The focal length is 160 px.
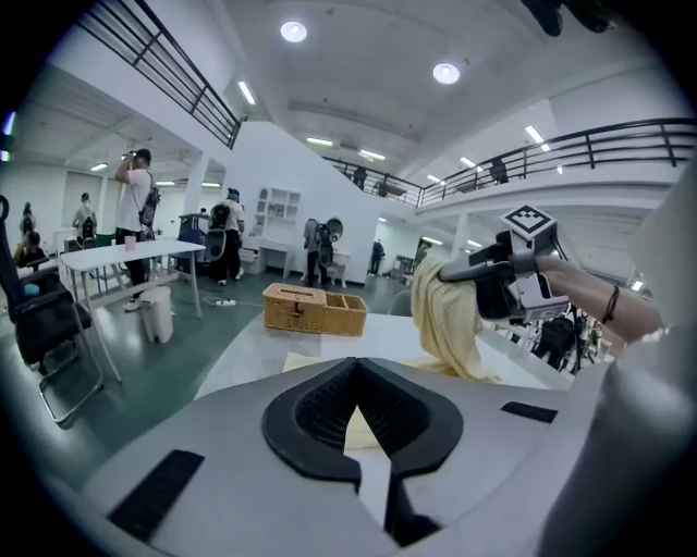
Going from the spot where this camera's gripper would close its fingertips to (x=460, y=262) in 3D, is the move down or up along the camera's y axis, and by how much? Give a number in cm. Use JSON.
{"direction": "up", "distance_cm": 7.4}

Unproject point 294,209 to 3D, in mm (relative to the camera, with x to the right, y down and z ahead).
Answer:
(-1327, -1511, 3409)

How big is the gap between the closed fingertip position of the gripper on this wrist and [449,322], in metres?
0.177

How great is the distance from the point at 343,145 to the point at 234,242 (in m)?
7.500

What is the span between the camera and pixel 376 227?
158.97 inches

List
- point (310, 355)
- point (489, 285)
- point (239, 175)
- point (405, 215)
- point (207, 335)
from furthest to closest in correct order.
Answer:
point (405, 215) → point (239, 175) → point (207, 335) → point (310, 355) → point (489, 285)

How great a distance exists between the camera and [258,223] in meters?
3.304

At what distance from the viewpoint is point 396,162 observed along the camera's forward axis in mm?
7381

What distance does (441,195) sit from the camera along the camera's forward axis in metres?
4.919

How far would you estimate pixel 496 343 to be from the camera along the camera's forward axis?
0.607m

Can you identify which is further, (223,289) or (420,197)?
(420,197)

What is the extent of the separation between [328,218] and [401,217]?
3.082 m

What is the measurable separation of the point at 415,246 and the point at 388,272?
1682 millimetres

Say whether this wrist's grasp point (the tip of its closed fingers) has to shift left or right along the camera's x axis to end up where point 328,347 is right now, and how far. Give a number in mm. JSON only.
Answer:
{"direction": "left", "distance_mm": 76}

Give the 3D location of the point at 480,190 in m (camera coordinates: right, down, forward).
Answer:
(2.642, -1.799, 2.702)

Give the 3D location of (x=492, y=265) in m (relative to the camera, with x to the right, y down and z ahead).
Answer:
(0.188, -0.015, 0.184)

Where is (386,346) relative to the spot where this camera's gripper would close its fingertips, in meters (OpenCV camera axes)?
(0.090, 0.160, 0.367)

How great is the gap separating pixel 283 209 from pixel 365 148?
20.368 ft

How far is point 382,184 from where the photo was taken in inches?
206.48

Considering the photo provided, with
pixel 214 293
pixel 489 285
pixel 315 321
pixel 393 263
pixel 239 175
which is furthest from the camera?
pixel 393 263

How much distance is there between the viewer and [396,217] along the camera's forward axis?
5582 millimetres

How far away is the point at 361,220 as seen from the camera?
12.833 ft

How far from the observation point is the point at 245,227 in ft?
10.725

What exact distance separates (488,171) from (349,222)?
12.363 feet

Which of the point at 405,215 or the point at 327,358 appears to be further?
the point at 405,215

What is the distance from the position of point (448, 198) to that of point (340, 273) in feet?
11.311

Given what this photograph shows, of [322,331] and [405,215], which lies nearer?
[322,331]
